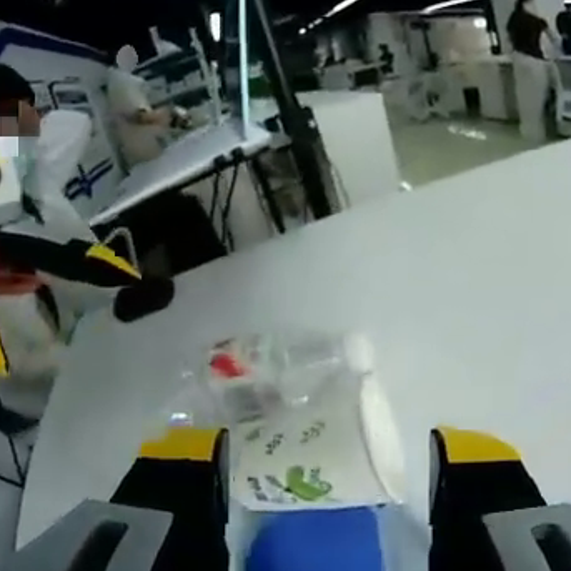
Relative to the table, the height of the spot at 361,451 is 3.1 inches.
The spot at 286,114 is 5.8 inches above the table.
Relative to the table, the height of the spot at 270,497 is 2.1 inches.
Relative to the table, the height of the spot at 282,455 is 2.8 inches.
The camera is 8.4 inches above the table.
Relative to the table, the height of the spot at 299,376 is 1.6 inches.
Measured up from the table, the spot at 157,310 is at 0.0 inches.
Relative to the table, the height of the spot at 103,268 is 5.4 inches.
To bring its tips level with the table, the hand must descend 3.9 inches.
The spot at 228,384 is 1.9 inches above the table.
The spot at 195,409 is 1.0 inches above the table.
